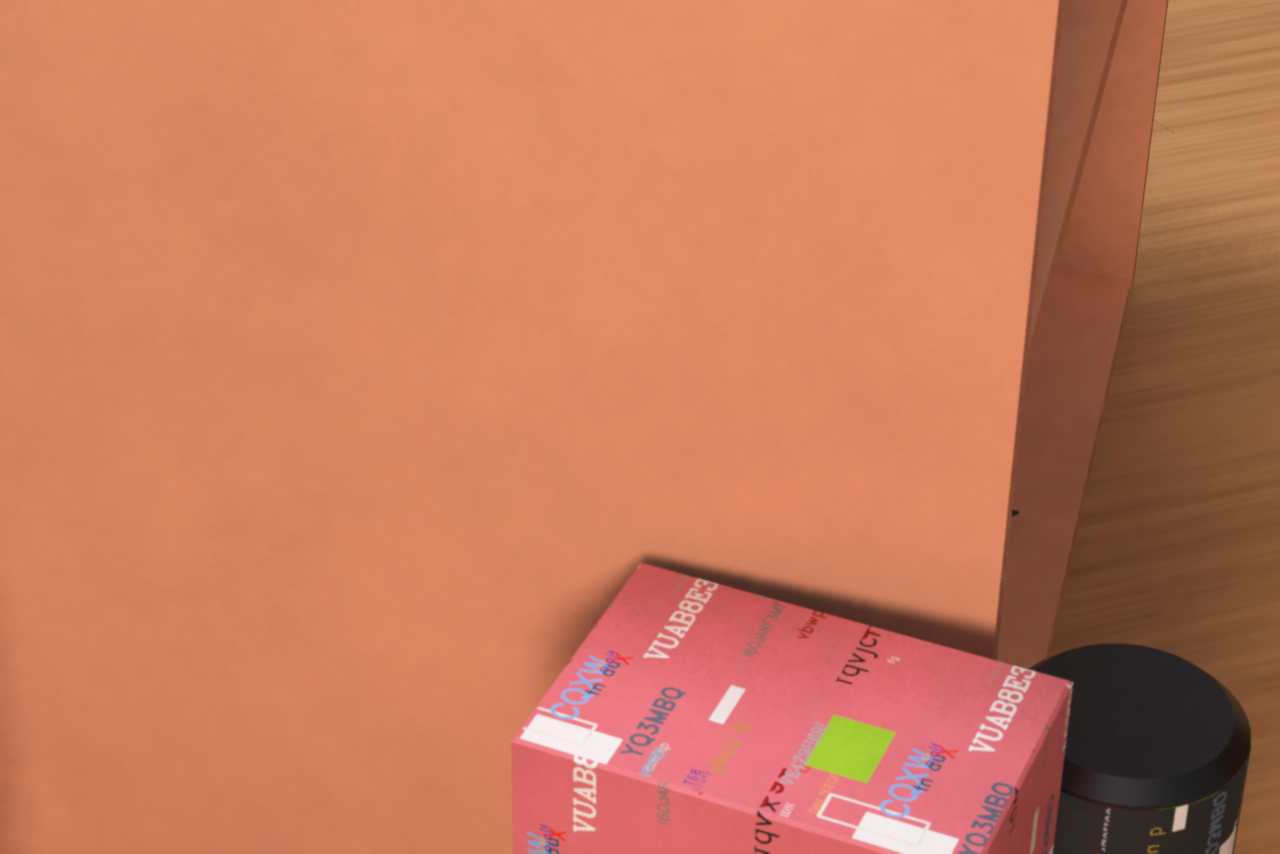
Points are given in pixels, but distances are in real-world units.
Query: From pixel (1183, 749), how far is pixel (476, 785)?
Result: Around 16.5cm
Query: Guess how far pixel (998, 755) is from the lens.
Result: Around 60.7cm
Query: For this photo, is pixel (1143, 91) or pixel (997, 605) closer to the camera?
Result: Pixel (997, 605)
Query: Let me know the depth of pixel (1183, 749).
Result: Around 65.0cm
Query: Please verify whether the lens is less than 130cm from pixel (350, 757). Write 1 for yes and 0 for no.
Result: 1
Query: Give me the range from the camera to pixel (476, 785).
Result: Around 71.3cm
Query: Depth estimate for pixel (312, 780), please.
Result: Around 72.5cm
